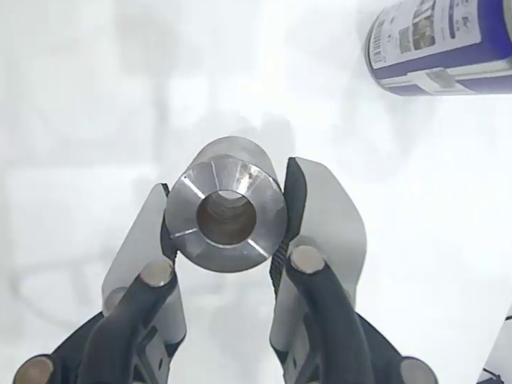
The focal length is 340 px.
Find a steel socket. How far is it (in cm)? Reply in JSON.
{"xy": [226, 223], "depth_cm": 10.8}
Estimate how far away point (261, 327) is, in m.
0.198
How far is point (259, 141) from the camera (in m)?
0.175
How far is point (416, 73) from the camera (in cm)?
12.4
